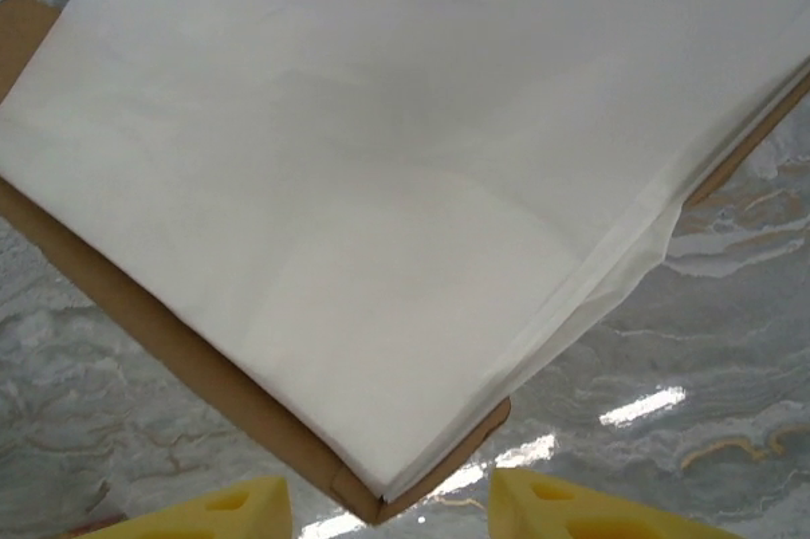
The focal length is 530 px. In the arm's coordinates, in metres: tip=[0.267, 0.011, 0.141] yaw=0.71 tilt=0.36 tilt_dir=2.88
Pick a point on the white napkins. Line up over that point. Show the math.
White napkins: at (354, 204)
Spot straight below the gripper: (440, 365)
Offset right in the image ≈ -0.029 m
Offset up in the image ≈ 0.055 m
Image right, in the arm's axes = (cos(yaw), sin(yaw)) = (cos(0.71), sin(0.71)) = (0.758, 0.652)
Image up, in the arm's axes = (-sin(yaw), cos(yaw)) = (-0.652, 0.758)
Move = offset right × image right + offset up × image up = -0.029 × (0.758, 0.652) + 0.055 × (-0.652, 0.758) = (-0.058, 0.023) m
Goal = tip + move = (0.267, 0.011) + (-0.058, 0.023) = (0.209, 0.034) m
Length of the move = √((-0.058)² + 0.023²) = 0.062 m
Lined up to begin with (within 0.02 m)? 0.062 ≥ 0.02, so no
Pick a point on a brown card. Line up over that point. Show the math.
Brown card: at (153, 331)
Spot straight below the gripper: (440, 365)
Offset right in the image ≈ -0.102 m
Offset up in the image ≈ 0.012 m
Image right, in the arm's axes = (cos(yaw), sin(yaw)) = (cos(0.71), sin(0.71)) = (0.758, 0.652)
Image up, in the arm's axes = (-sin(yaw), cos(yaw)) = (-0.652, 0.758)
Move = offset right × image right + offset up × image up = -0.102 × (0.758, 0.652) + 0.012 × (-0.652, 0.758) = (-0.085, -0.057) m
Goal = tip + move = (0.267, 0.011) + (-0.085, -0.057) = (0.182, -0.046) m
Length of the move = √((-0.085)² + (-0.057)²) = 0.102 m
Lined up to begin with (within 0.02 m)? 0.102 ≥ 0.02, so no
